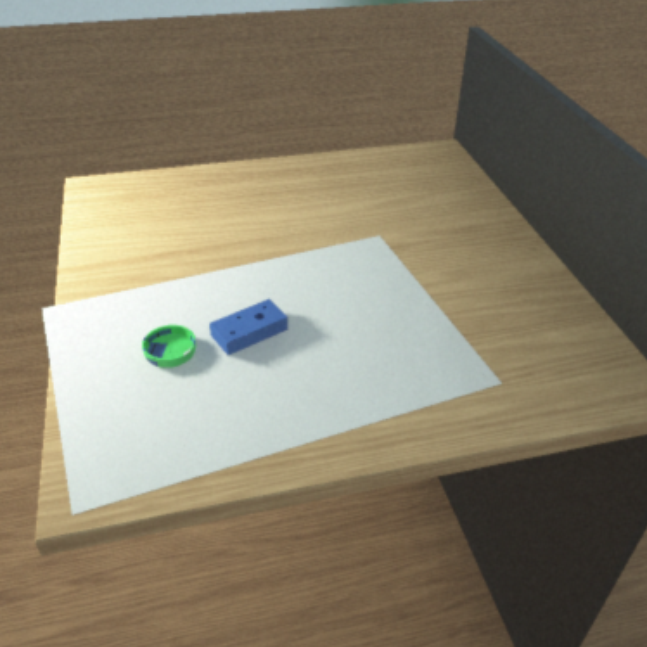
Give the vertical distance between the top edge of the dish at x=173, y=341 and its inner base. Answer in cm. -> 1.3 cm
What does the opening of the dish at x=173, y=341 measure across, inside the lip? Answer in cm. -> 6.5 cm
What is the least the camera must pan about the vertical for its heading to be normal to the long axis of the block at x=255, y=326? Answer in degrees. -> 35 degrees
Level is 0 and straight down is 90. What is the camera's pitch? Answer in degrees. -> 41 degrees
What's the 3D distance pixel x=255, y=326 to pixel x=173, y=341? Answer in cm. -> 11.3 cm
